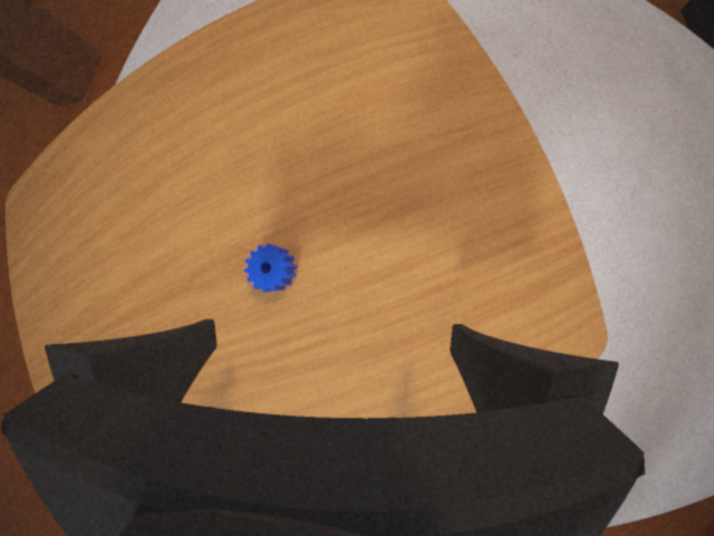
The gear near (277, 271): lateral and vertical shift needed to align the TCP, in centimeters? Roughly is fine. Slide 4 cm left and 2 cm up.
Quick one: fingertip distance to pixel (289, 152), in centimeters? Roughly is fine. It measures 14 cm.
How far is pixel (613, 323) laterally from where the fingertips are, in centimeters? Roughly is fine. Close to 21 cm right.
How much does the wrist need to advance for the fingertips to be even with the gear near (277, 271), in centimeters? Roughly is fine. Close to 6 cm.
